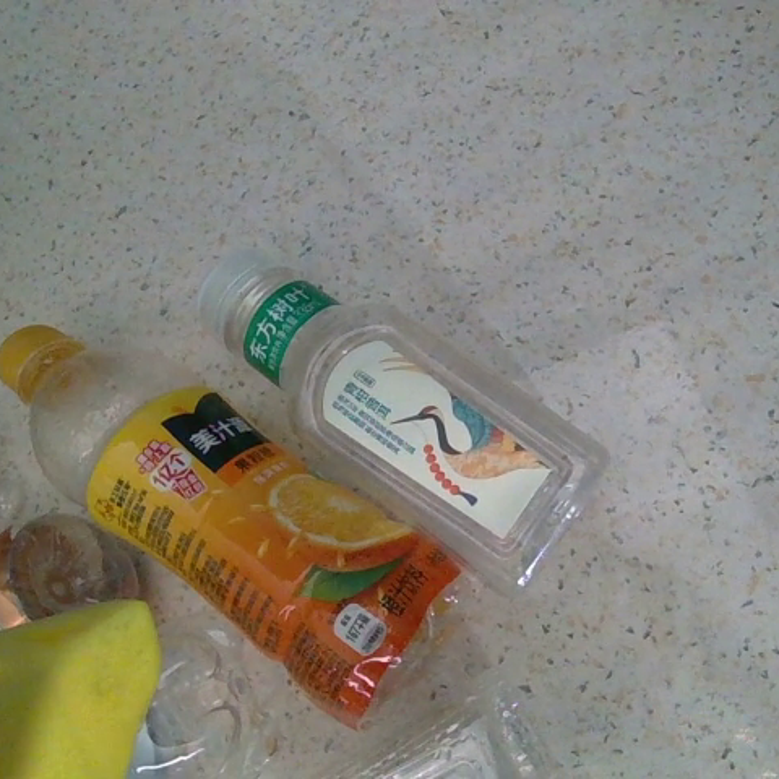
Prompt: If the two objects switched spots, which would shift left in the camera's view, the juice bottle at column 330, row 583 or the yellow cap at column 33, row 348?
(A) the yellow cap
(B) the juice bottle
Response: (B)

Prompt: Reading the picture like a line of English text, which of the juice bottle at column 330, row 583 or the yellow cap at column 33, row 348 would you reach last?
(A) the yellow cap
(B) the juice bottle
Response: (B)

